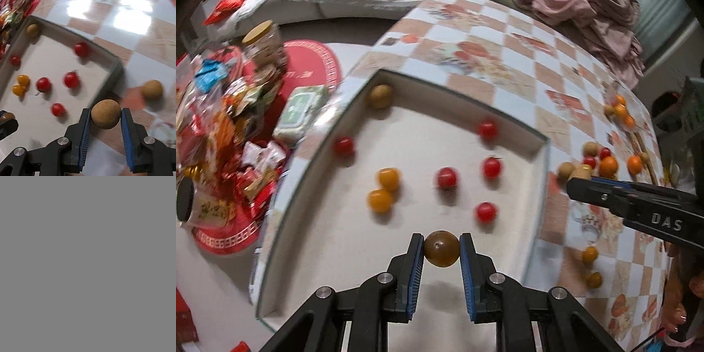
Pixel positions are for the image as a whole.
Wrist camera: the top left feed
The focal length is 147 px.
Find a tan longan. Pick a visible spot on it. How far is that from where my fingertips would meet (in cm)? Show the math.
Where the fingertips would meet: at (106, 116), depth ~ 12.9 cm
Tan longan: at (105, 114), depth ~ 11.1 cm
Forward = object depth - fingertip depth = 11.1 - 12.9 = -1.8 cm
Right of the fingertips ~ -0.1 cm
Down from the fingertips ~ -0.7 cm
Straight-line distance = sqrt(forward**2 + right**2 + down**2) = sqrt((-1.8)**2 + (-0.1)**2 + (-0.7)**2) = 1.9 cm
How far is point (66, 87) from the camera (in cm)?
21.1
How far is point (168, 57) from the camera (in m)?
0.18
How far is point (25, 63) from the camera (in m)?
0.25
